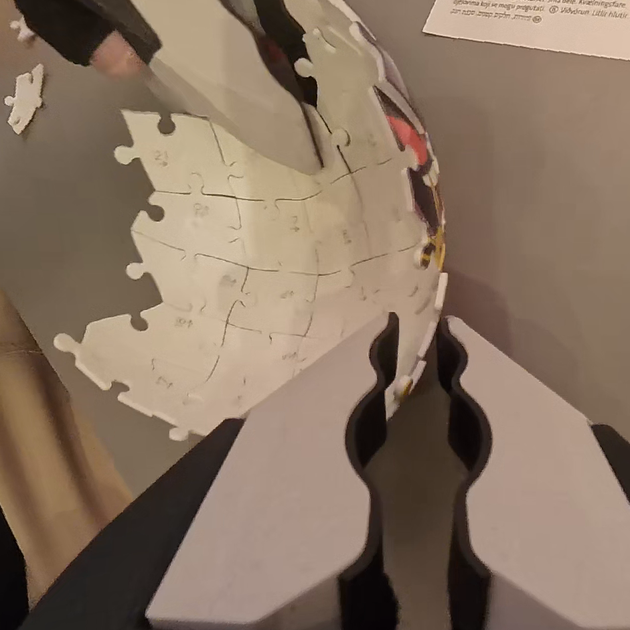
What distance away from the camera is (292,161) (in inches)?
7.26

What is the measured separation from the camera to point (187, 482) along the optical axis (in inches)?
3.34

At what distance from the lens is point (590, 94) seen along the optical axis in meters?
0.16

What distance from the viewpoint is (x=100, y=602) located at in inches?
2.67

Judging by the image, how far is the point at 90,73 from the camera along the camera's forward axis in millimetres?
329

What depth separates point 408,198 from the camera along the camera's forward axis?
0.14 m

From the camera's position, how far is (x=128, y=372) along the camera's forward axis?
18.4cm

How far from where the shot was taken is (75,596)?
70 mm

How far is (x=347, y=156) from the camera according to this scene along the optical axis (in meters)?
0.17
